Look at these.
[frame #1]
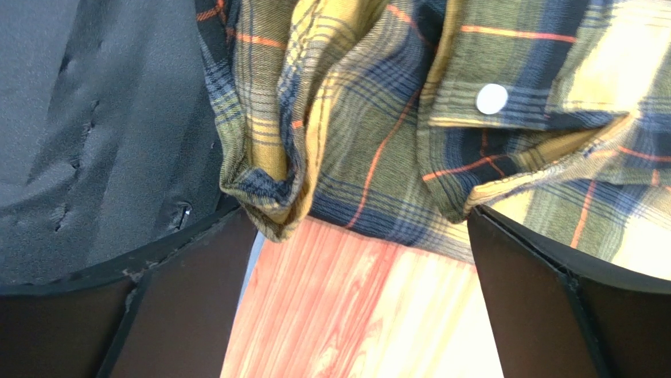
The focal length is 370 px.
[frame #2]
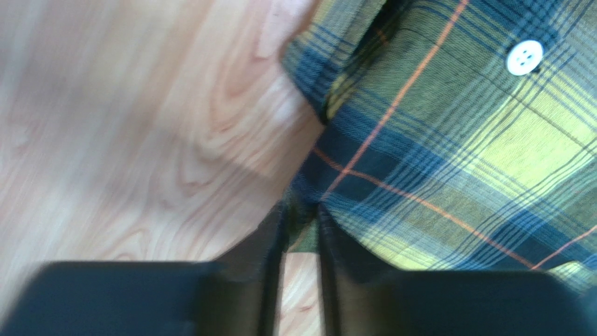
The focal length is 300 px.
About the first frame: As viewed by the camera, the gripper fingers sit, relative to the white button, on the left.
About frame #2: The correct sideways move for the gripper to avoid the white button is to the left.
